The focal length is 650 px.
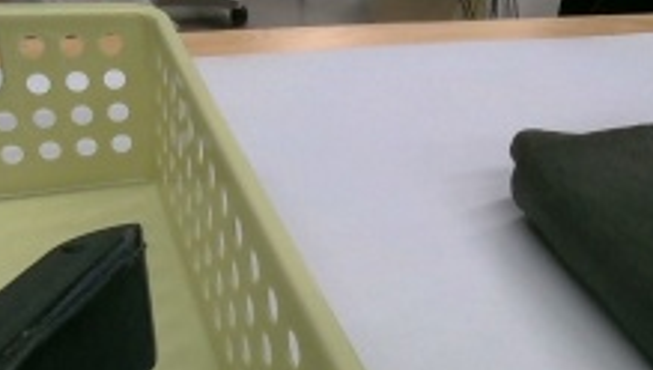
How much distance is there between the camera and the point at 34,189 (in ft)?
0.983

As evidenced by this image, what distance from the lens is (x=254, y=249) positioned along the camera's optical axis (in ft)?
0.568

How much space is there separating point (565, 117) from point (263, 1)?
2077 mm

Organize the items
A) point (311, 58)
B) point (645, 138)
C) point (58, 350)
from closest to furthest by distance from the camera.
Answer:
point (58, 350) < point (645, 138) < point (311, 58)

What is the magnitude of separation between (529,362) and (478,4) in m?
1.652

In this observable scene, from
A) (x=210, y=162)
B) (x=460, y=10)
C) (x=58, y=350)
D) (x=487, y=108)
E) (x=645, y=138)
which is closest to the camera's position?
(x=58, y=350)

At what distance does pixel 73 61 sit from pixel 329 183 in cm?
13.1

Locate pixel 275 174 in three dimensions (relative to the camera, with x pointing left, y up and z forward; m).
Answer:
(0.026, 0.005, 0.336)

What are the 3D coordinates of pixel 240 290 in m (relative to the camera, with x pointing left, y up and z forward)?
(0.025, -0.031, 0.190)

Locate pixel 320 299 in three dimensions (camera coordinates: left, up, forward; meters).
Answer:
(0.001, -0.026, 0.144)

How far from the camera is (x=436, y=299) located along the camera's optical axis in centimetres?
26.7

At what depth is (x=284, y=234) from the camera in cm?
16.3

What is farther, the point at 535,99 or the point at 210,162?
the point at 535,99

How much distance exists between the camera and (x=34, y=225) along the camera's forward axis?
0.285m

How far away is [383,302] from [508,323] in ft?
0.170

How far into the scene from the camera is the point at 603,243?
25.7cm

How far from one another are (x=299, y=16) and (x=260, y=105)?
195.8 centimetres

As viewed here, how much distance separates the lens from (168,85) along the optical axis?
0.259m

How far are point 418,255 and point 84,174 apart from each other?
157 millimetres

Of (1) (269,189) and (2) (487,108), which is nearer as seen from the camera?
(1) (269,189)

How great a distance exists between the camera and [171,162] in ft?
0.888

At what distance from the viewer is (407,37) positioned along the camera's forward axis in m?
0.575

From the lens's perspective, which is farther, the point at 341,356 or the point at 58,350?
the point at 341,356
